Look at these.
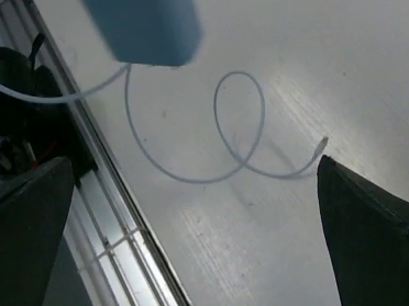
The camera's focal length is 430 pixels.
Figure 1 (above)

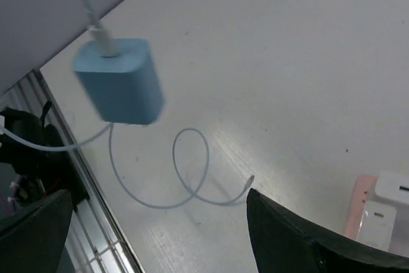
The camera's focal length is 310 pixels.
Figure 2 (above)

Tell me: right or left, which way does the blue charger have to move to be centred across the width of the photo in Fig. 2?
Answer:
right
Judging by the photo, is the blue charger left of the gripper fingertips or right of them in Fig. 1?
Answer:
left
